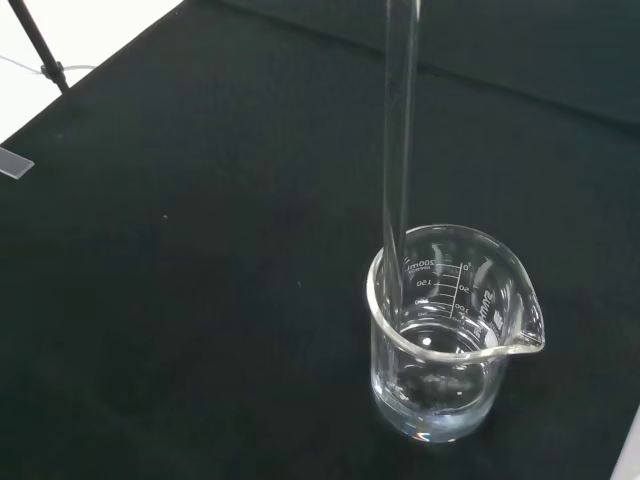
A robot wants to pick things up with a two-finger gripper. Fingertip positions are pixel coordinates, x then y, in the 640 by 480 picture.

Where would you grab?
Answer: [[350, 305], [555, 346]]

